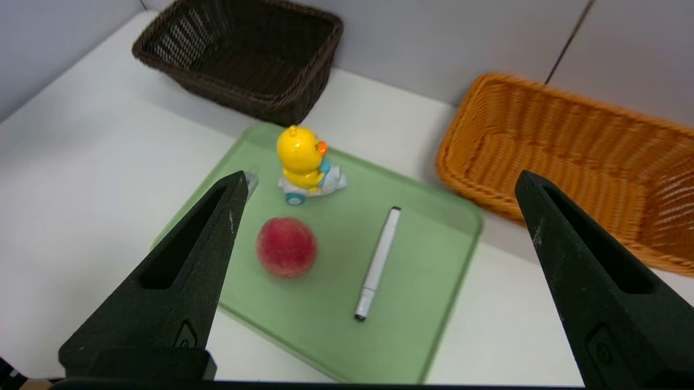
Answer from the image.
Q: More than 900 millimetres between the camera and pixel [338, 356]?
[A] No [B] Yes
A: A
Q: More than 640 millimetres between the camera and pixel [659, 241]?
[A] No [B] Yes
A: A
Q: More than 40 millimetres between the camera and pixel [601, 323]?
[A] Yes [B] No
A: A
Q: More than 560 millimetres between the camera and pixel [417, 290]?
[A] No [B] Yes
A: A
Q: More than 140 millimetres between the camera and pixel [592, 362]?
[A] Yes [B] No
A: B
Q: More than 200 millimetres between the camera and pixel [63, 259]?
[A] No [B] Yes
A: B
